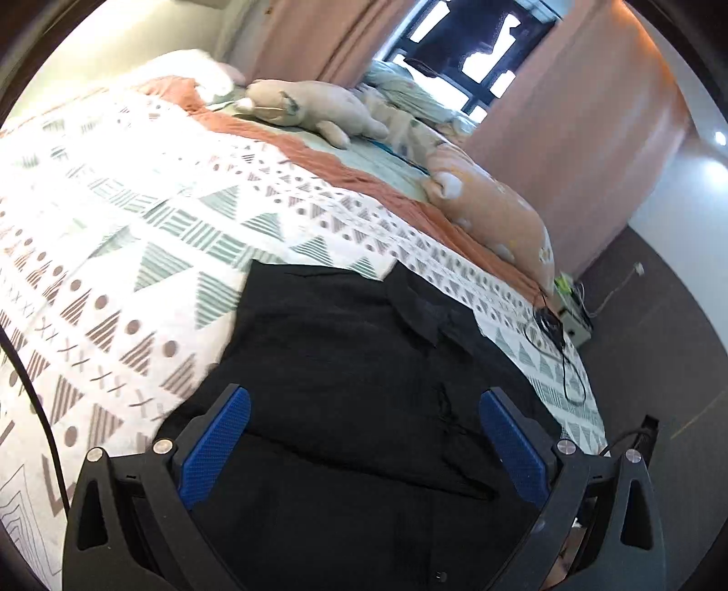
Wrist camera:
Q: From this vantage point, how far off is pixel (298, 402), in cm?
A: Around 21.3 centimetres
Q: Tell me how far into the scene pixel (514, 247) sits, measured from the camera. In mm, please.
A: Around 829 millimetres
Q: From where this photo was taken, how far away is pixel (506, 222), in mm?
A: Around 810 millimetres
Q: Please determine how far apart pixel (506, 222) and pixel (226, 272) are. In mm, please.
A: Around 856 millimetres
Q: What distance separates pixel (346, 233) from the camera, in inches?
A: Around 18.3 inches
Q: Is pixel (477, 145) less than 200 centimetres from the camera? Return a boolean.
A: True
